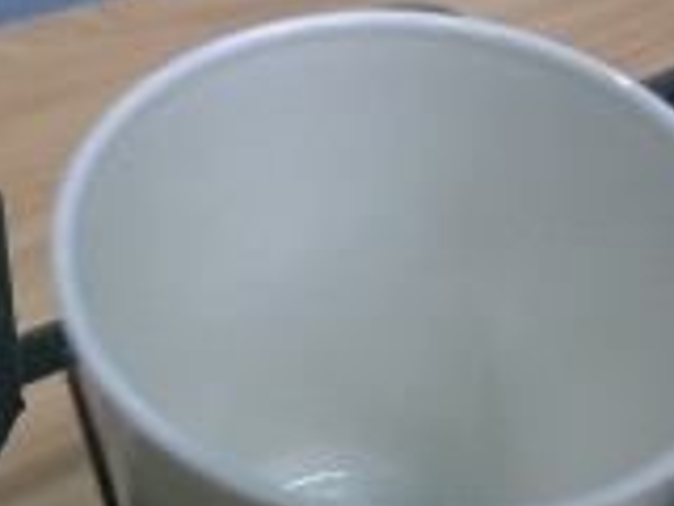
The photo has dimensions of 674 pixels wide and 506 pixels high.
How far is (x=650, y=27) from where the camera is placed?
0.381m

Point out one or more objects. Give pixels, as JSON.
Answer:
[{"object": "cup", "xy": [406, 360]}]

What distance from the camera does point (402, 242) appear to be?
0.136 meters

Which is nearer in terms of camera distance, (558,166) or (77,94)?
(558,166)

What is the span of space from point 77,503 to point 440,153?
0.493ft

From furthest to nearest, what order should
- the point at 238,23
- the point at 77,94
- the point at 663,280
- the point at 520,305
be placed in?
the point at 238,23 → the point at 77,94 → the point at 520,305 → the point at 663,280

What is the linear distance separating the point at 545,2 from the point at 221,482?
356 mm

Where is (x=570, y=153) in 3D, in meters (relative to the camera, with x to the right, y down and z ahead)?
(0.030, -0.013, 0.118)

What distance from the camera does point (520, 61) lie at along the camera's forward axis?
11.8 centimetres

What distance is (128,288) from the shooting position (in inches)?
4.39

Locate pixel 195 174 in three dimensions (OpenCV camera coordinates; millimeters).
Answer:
(-18, -10, 118)

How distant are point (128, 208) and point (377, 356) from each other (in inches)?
2.17

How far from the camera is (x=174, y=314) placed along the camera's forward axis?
125 millimetres

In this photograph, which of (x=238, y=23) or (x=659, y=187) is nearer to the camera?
(x=659, y=187)

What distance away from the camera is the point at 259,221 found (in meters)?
0.129

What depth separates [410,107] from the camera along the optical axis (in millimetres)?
125

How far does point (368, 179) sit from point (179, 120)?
3.2 cm

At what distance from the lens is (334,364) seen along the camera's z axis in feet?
0.488
